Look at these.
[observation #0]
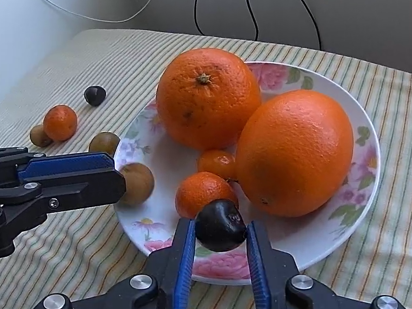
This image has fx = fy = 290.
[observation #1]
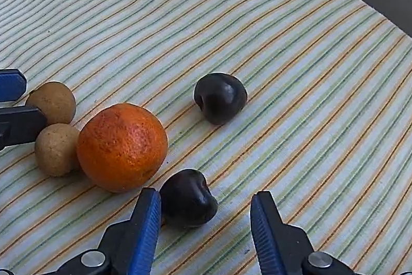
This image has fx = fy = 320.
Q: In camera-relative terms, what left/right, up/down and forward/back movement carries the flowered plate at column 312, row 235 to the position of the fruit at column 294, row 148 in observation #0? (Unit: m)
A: left 0.014, up 0.045 and back 0.010
